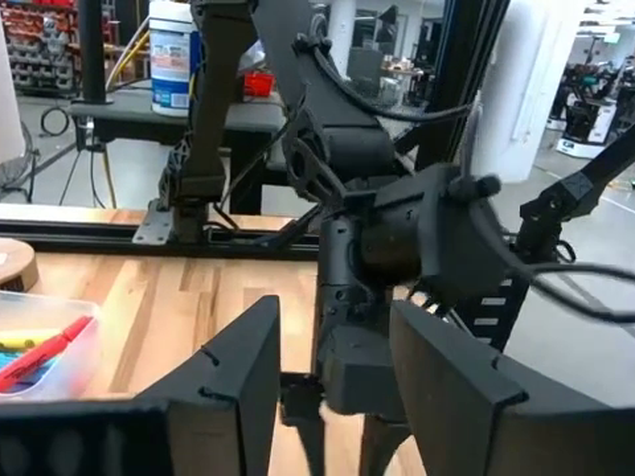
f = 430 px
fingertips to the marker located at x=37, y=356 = 246 millimeters left, 169 millimeters down, 223 millimeters forward
